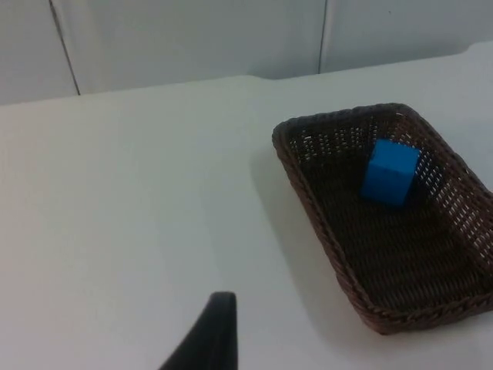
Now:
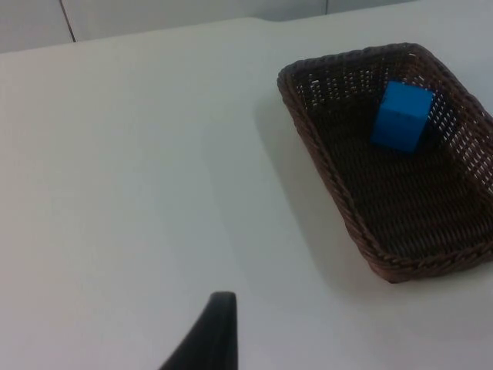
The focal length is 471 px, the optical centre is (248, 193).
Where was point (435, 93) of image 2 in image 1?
[421, 150]
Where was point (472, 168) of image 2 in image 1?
[458, 222]
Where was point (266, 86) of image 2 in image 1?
[261, 140]
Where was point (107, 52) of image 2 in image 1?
[110, 105]
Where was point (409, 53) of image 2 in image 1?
[396, 112]
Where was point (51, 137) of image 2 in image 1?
[53, 186]
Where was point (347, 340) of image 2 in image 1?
out of view
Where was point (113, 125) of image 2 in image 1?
[114, 175]
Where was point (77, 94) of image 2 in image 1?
[80, 145]
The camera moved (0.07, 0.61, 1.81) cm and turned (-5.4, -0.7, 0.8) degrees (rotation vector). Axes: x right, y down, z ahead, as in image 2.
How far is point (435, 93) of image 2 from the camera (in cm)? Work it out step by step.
Same point in image 1: (421, 150)
Lens distortion: small
Without the rotation = (421, 150) rotated by (5.4, 0.7, -0.8) degrees = (429, 102)
Parallax in y = 102 - 93 = 9 px, too small to triangulate
Depth: about 53.6 cm
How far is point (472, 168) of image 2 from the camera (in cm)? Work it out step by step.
Same point in image 1: (458, 222)
Lens distortion: small
Without the rotation = (458, 222) rotated by (5.4, 0.7, -0.8) degrees = (465, 175)
Parallax in x = 465 - 472 = -7 px, too small to triangulate
Depth: about 49.1 cm
